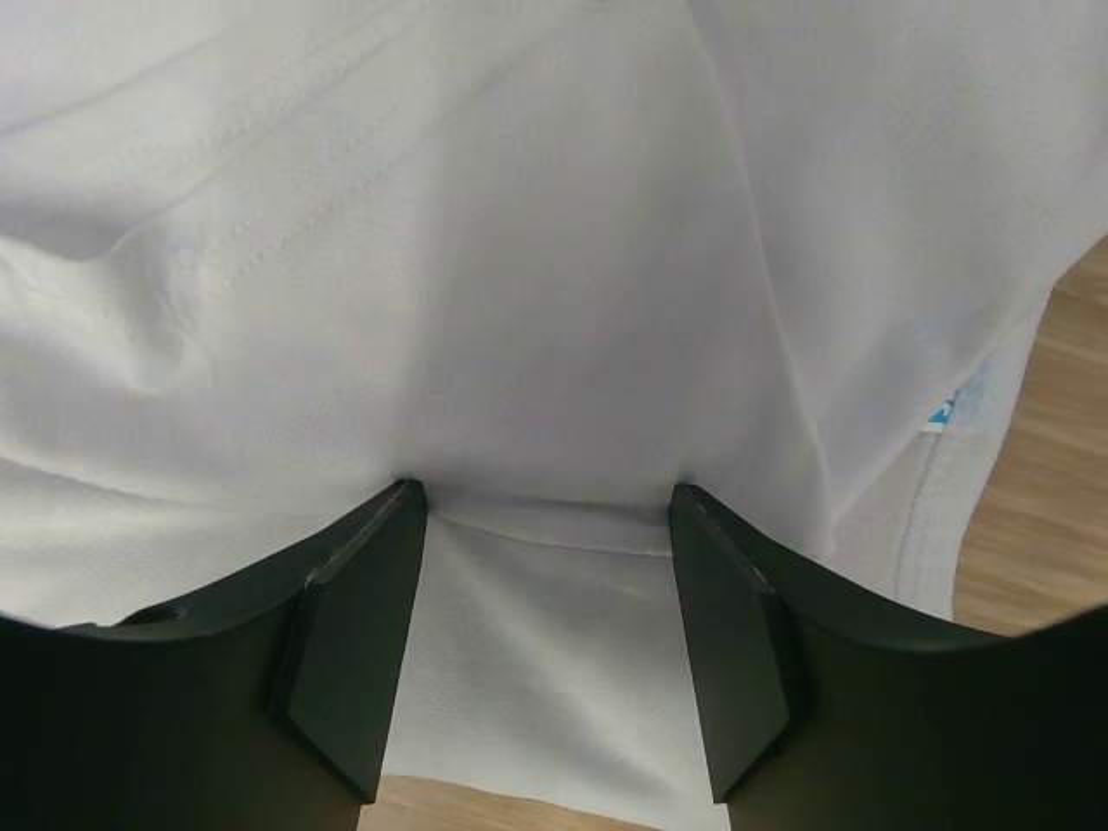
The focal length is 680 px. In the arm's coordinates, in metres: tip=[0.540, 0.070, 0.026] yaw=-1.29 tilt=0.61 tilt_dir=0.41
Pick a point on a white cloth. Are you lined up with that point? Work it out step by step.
White cloth: pixel (551, 260)
Where the gripper would land if it went straight down: (546, 488)
Offset right in the image ~ 0.001 m
Offset up in the image ~ 0.050 m
Image right, in the arm's axes = (cos(yaw), sin(yaw)) = (cos(-1.29), sin(-1.29)) = (0.277, -0.961)
Image up, in the arm's axes = (-sin(yaw), cos(yaw)) = (0.961, 0.277)
Move = offset right * image right + offset up * image up = 0.001 * (0.277, -0.961) + 0.050 * (0.961, 0.277) = (0.048, 0.013) m
New position = tip + move = (0.540, 0.070) + (0.048, 0.013) = (0.588, 0.083) m
Distance to move = sqrt(0.048**2 + 0.013**2) = 0.050 m
Lined up (within 0.02 m)? 0.050 >= 0.02, so no
